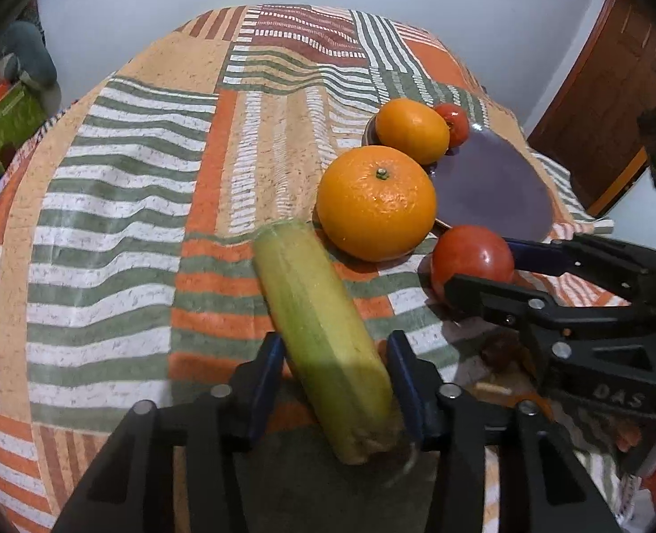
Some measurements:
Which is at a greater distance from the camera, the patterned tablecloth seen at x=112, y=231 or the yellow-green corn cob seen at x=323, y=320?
patterned tablecloth
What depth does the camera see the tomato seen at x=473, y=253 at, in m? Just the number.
0.122
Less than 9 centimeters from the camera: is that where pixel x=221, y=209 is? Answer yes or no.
no
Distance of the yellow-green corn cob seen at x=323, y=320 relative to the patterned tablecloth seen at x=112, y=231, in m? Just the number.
0.146
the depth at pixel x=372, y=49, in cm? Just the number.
34.8
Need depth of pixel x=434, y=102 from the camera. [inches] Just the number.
12.6
